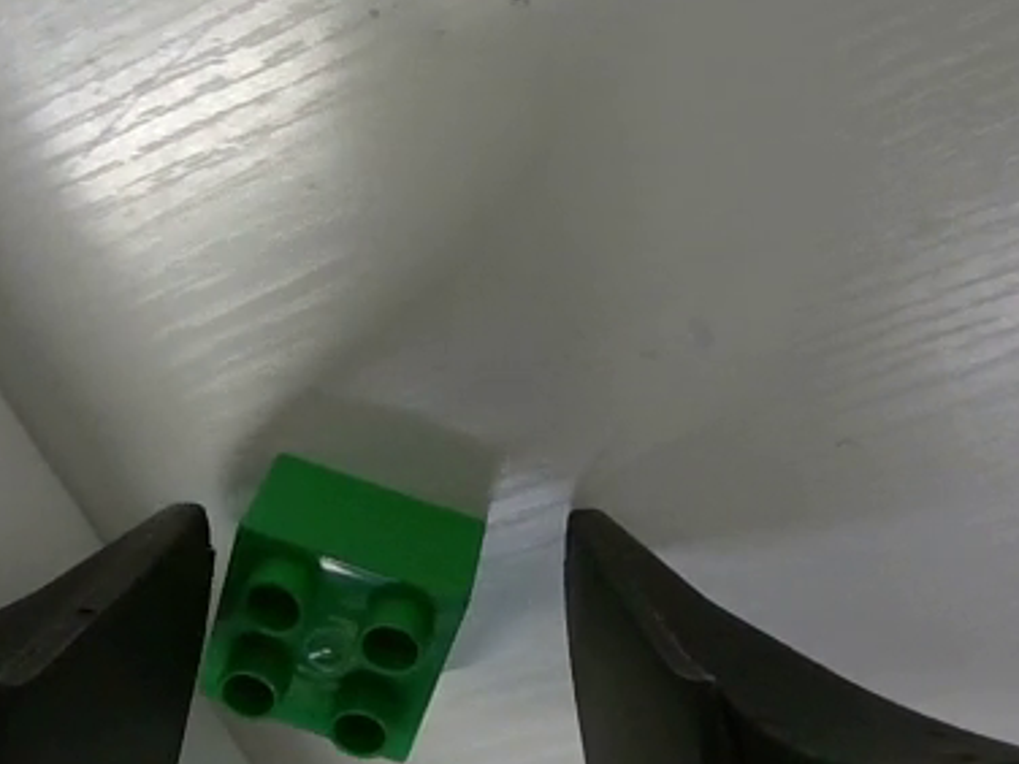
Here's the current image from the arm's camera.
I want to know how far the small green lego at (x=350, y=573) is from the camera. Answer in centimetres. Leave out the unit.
13.7

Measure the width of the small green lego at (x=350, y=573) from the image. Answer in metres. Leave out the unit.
0.030

